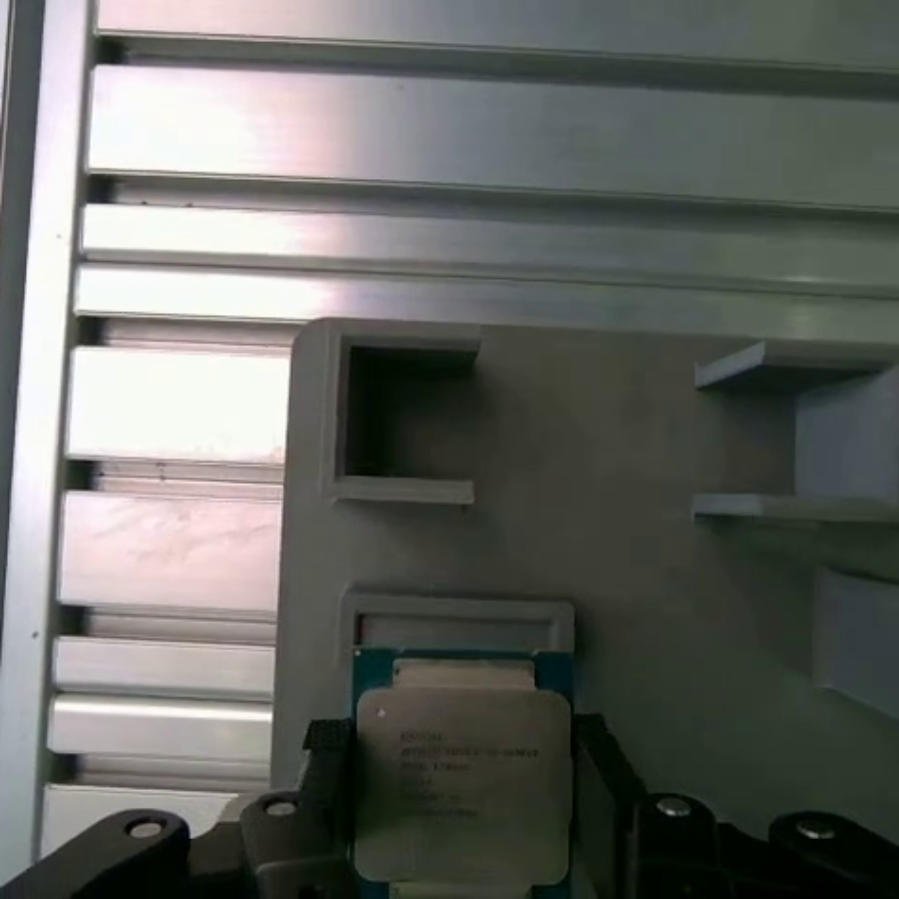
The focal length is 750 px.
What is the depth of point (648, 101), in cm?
20.9
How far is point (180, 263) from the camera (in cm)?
20.8
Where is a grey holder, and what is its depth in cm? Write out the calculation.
Pixel: (848, 403)
Endpoints: (801, 521), (804, 349)
Size in pixels = √((804 - 801)² + (521 - 349)²) = 172 px
Actual size ≈ 3.7 cm
Depth = focal length × actual size / size in pixels = 750 × 3.7 / 172 = 16.1 cm
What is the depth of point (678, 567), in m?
0.197
